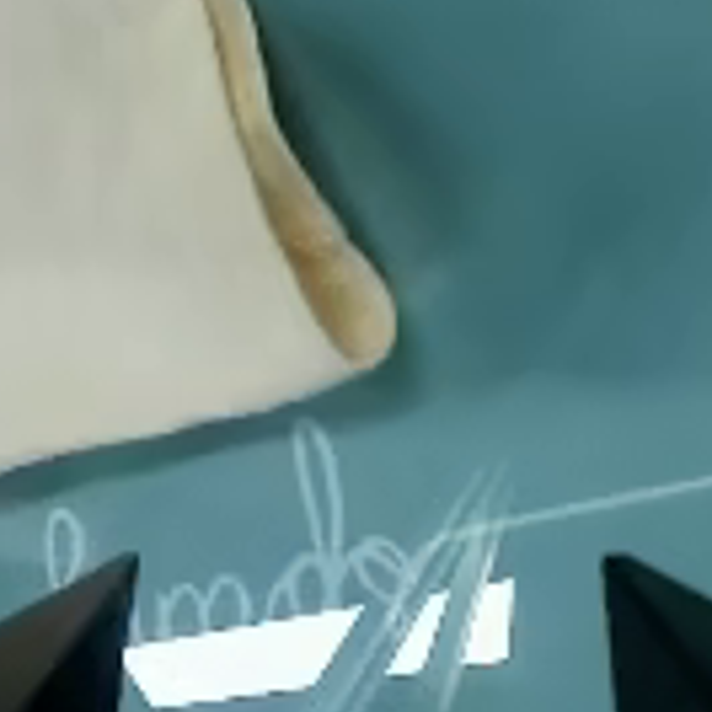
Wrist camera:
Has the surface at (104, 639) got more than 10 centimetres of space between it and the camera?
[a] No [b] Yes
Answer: b
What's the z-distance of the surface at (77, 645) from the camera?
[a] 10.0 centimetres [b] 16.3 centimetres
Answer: b
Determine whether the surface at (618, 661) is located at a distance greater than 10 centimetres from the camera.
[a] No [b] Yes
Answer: b
